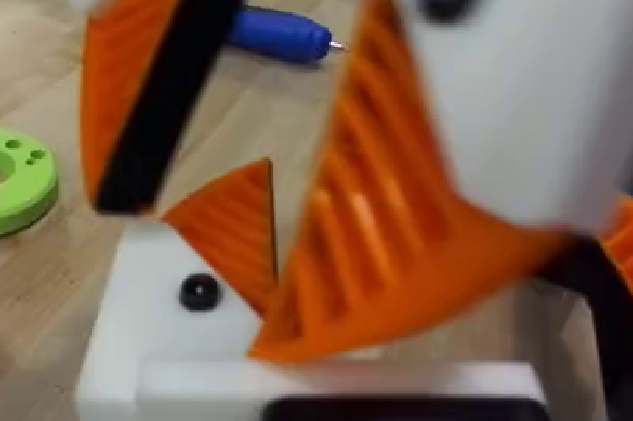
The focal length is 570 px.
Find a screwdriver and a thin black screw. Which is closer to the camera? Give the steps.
Screwdriver: pixel (284, 36), depth ≈ 57.4 cm
Thin black screw: pixel (205, 297), depth ≈ 10.9 cm
Comparison: 10.9 < 57.4
Closer: thin black screw
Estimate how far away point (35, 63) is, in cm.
49.6
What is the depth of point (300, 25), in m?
0.58
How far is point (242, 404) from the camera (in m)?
0.09
